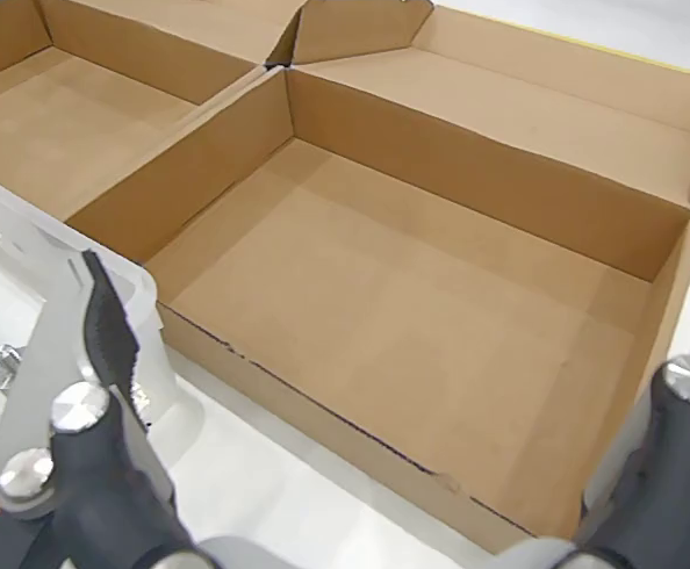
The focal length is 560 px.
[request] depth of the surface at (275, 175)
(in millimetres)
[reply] approx. 451 mm
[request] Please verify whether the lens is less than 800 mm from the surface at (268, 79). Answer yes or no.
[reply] yes
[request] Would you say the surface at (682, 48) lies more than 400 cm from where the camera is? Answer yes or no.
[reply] no
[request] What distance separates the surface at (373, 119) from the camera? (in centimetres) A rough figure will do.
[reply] approx. 42 cm
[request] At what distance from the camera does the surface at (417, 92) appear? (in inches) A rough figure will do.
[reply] approx. 17 in
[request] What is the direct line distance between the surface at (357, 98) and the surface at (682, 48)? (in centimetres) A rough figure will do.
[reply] approx. 201 cm
